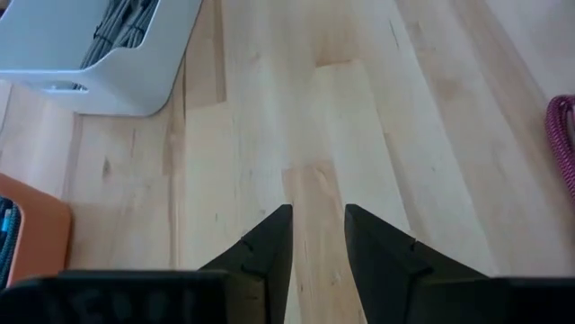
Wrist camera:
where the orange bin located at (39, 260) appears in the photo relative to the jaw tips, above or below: below
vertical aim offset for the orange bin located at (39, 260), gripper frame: down by 8.9 cm
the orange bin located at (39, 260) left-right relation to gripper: left
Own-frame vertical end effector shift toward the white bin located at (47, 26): up
